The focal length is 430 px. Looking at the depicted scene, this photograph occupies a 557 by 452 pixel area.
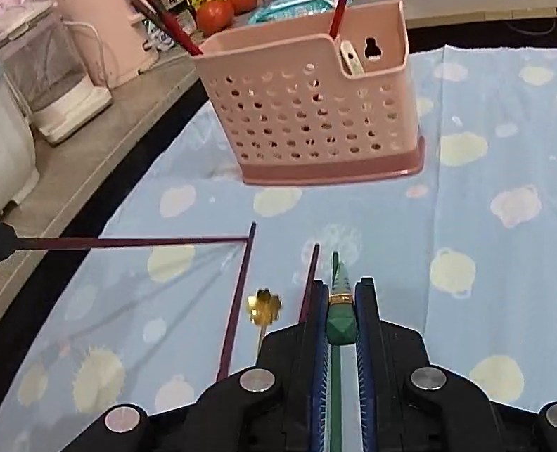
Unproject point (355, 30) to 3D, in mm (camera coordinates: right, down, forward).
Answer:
(65, -172, 353)

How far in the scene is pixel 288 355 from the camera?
8.8 centimetres

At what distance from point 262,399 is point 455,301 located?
0.764 ft

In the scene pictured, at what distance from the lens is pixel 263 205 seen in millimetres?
416

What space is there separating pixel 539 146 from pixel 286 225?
0.796ft

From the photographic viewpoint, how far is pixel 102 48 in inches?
28.55

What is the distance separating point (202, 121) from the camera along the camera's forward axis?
590 mm

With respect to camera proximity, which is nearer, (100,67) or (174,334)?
(174,334)

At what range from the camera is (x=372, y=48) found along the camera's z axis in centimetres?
36.4

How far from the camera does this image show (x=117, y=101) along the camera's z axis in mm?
705

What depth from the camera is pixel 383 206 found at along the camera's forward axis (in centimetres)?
36.1

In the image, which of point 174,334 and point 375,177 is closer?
point 174,334

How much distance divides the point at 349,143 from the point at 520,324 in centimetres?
21.1

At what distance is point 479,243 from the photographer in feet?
0.971

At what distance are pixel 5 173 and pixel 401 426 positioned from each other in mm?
603

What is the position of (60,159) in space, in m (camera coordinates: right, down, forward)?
(-0.342, -0.094, 0.611)

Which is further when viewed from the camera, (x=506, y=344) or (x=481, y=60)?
(x=481, y=60)

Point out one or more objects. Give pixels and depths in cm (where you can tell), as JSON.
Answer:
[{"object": "pink perforated basket", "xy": [313, 109], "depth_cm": 35.7}, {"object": "gold spoon", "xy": [265, 306], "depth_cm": 32.3}, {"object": "green chopstick", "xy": [341, 325]}]
